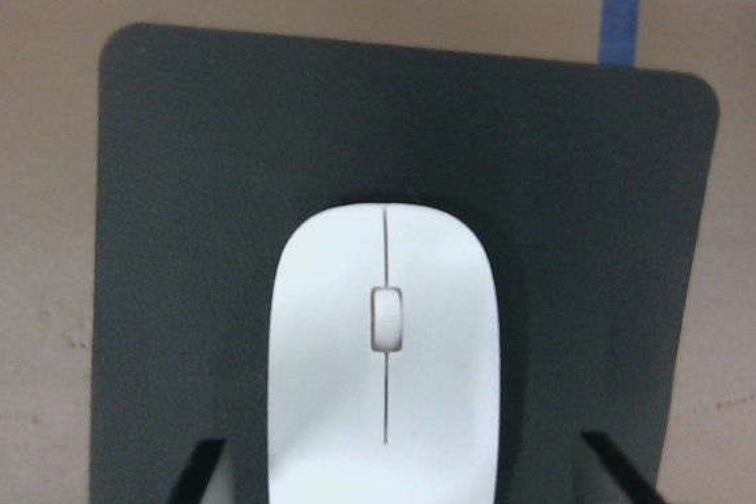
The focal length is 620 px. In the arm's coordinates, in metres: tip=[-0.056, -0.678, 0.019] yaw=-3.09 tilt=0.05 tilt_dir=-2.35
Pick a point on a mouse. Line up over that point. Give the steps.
Mouse: pixel (384, 365)
Where the gripper would land: (398, 455)
Gap right in the picture ≈ -0.004 m
Gap up in the picture ≈ 0.025 m
Picture right, in the arm's axes = (cos(yaw), sin(yaw)) = (cos(-3.09), sin(-3.09)) = (-0.999, -0.052)
Picture up, in the arm's axes = (-sin(yaw), cos(yaw)) = (0.052, -0.999)
Move = gap right × picture right + gap up × picture up = -0.004 × (-0.999, -0.052) + 0.025 × (0.052, -0.999) = (0.005, -0.025) m
Goal = tip + move = (-0.056, -0.678) + (0.005, -0.025) = (-0.051, -0.703) m
Length of the move = √(0.005² + (-0.025)²) = 0.025 m
Lined up before the move (within 0.02 m)? 0.025 ≥ 0.02, so no
